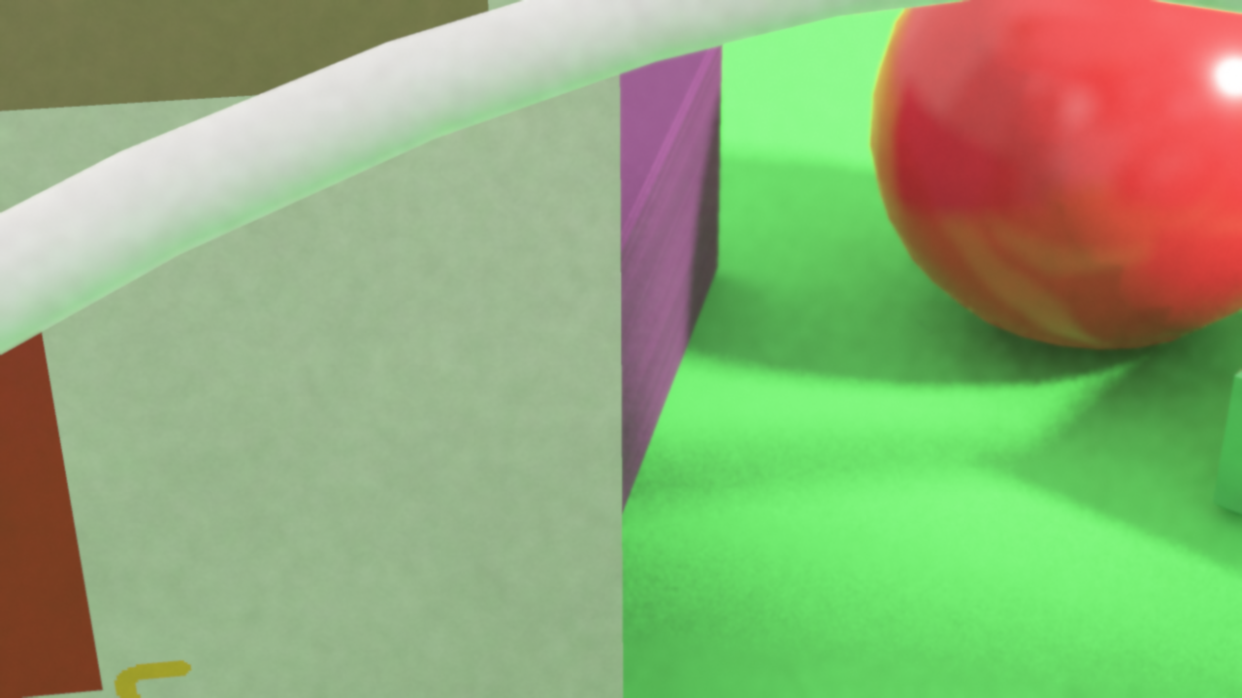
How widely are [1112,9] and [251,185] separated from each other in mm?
228

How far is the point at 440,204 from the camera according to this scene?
235mm

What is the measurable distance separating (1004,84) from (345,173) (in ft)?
0.70

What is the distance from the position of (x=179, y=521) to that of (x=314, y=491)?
0.053ft

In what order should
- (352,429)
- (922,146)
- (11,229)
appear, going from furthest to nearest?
1. (922,146)
2. (352,429)
3. (11,229)

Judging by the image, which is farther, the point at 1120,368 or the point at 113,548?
the point at 1120,368

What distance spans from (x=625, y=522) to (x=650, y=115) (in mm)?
68

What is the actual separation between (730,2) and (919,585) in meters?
0.17

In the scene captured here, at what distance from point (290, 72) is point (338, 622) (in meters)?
0.07

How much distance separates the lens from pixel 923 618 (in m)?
0.33

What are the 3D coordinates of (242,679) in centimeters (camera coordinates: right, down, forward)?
(-4.6, 4.0, 26.6)

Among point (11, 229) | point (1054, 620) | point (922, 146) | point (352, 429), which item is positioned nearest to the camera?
point (11, 229)

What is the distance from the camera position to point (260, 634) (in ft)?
0.86

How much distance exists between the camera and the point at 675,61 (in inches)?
14.94

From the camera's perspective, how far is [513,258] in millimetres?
240

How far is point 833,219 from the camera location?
0.43 meters

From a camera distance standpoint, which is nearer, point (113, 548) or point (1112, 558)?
point (113, 548)

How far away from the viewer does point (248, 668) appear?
0.870ft

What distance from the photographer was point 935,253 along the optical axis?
374 millimetres

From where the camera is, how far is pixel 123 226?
0.477 feet

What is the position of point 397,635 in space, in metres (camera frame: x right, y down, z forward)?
(-0.027, 0.035, 0.266)

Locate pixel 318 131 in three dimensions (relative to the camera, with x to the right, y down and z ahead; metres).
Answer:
(-0.022, -0.016, 0.156)
